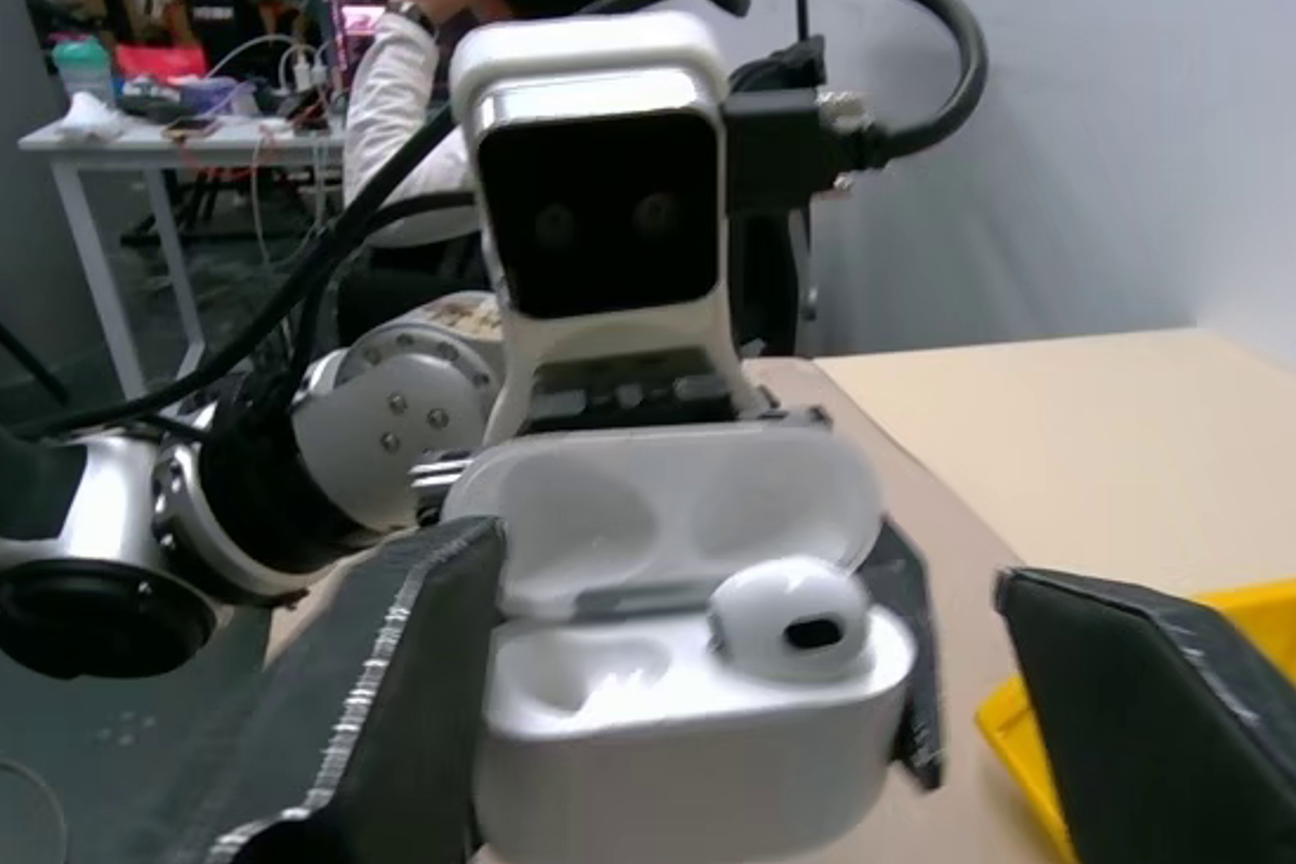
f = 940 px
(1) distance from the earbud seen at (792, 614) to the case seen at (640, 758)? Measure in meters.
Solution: roughly 0.023 meters
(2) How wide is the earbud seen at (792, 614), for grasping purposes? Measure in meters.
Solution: My estimate is 0.018 meters.
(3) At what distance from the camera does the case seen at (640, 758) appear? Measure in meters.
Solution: That's 0.103 meters.
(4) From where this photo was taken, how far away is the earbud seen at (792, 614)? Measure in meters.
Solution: It's roughly 0.104 meters from the lens.
